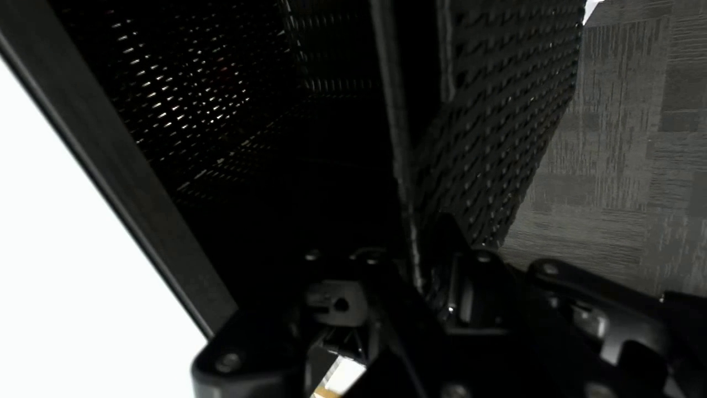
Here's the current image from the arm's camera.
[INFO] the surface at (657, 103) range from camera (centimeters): 114
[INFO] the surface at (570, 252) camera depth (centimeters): 156
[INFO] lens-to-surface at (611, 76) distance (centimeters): 116
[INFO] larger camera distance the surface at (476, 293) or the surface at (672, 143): surface at (672, 143)
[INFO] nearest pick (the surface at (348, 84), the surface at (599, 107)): surface at (348, 84)
